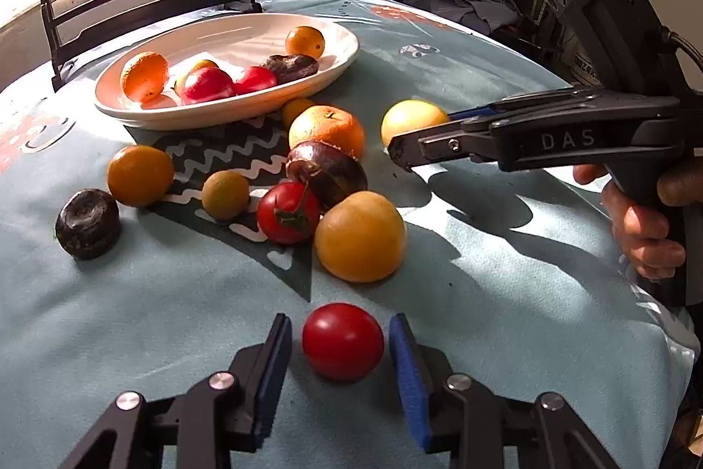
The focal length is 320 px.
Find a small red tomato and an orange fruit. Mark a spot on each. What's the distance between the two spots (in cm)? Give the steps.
Small red tomato: at (341, 348), depth ≈ 10.4 cm
Orange fruit: at (360, 237), depth ≈ 12.3 cm
Difference across the image ≈ 3.8 cm
Depth difference = 12.3 − 10.4 = 1.9 cm
Straight-line distance = √(difference across the image² + depth difference²) = √(3.8² + 1.9²) = 4.2 cm
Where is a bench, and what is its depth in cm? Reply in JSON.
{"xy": [78, 352], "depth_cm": 11.0}
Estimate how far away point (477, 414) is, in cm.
6.1
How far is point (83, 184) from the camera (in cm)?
17.4
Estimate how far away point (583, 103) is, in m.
0.086
